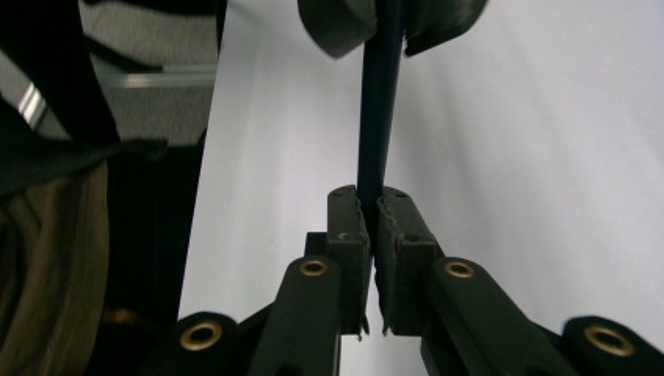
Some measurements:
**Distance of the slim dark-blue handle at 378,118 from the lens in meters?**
0.079 m

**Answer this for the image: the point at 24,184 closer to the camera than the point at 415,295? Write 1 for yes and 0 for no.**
0

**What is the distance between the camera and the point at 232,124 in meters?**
0.222 m

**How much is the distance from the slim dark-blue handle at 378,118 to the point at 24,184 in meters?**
0.300 m

